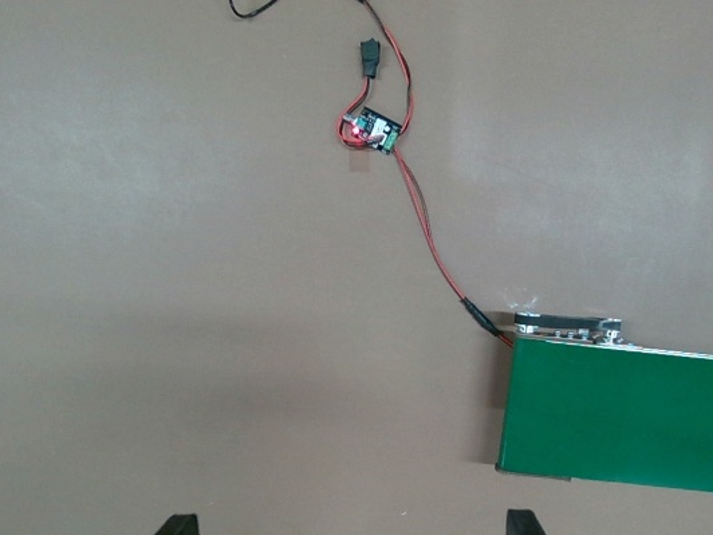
The estimate for the length of the small circuit board is 5.3cm.
The small circuit board sits 57.8cm from the camera.
A grasp on the small circuit board requires a jaw opening of about 3.5cm.
